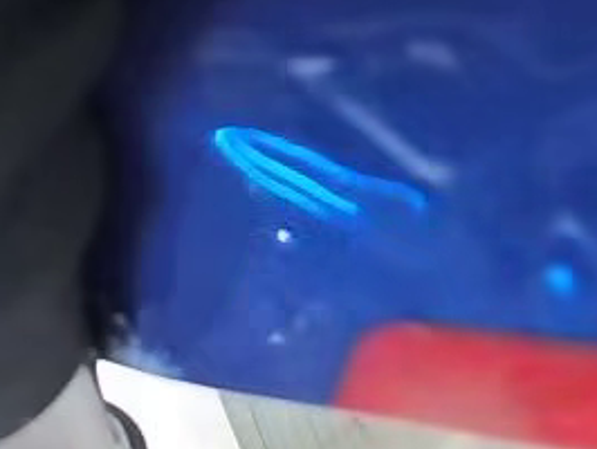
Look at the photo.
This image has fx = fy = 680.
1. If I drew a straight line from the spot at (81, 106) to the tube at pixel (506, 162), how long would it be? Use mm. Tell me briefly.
Estimated: 38mm.
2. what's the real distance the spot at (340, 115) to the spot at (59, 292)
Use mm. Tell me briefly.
Around 36mm, point to point.
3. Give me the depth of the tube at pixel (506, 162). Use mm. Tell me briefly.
Roughly 58mm.
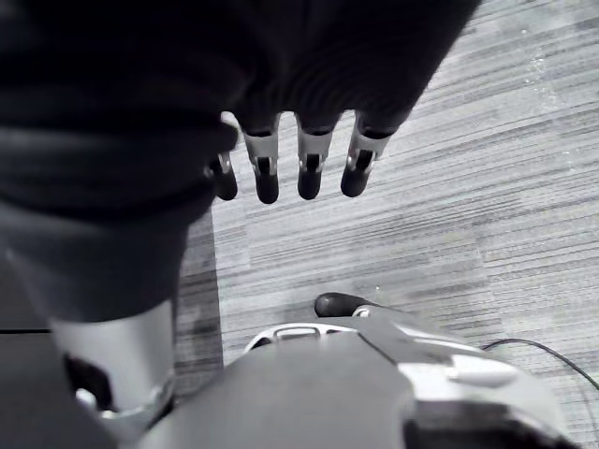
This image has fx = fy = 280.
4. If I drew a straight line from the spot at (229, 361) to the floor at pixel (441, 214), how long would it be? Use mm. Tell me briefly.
Estimated: 536mm.
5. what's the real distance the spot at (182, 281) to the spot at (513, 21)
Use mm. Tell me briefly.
Around 925mm, point to point.
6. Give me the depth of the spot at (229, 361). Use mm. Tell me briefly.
Roughly 608mm.
